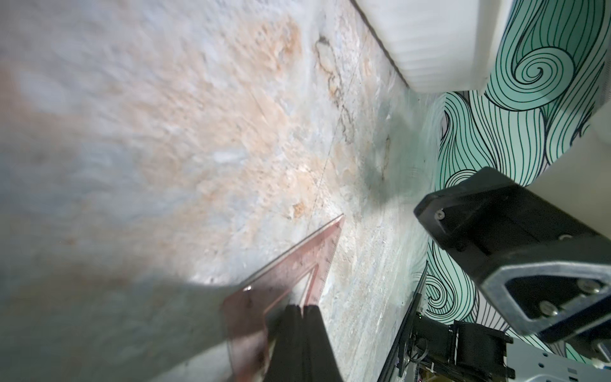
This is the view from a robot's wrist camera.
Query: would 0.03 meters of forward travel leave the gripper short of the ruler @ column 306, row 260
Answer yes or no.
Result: No
